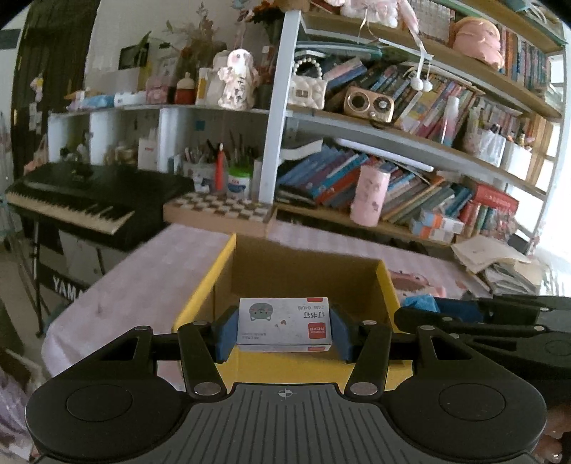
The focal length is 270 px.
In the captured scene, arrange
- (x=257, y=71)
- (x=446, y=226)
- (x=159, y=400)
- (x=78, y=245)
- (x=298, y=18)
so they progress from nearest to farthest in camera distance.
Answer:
(x=159, y=400) → (x=298, y=18) → (x=257, y=71) → (x=446, y=226) → (x=78, y=245)

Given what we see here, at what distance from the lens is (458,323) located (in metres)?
0.129

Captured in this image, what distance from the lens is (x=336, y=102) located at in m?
0.659

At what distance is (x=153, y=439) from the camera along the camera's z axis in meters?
0.039

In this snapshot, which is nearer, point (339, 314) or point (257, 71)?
point (339, 314)

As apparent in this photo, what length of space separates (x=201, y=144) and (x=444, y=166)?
94.6cm

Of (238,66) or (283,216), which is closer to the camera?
(238,66)

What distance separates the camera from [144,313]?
37.0 centimetres

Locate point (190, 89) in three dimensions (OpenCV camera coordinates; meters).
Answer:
(-0.308, -0.498, 0.703)

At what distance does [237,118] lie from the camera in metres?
0.951

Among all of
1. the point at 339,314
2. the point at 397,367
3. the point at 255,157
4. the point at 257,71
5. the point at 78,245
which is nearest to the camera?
the point at 339,314

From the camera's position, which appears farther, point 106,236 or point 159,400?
point 106,236

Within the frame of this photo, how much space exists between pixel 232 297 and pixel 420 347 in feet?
1.300

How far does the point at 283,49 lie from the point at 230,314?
0.705 metres

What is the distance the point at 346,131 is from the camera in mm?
830

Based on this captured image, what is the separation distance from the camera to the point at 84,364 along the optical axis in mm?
58

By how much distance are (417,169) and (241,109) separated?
0.564m

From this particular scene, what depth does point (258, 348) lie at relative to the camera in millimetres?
127

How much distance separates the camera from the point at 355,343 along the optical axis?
0.097 meters

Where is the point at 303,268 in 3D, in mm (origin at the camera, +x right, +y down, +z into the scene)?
(26, 35, 417)

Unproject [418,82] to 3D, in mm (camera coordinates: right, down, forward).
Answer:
(325, -405, 510)

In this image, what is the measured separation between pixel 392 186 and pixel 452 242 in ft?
0.908

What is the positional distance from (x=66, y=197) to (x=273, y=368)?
88.8 cm
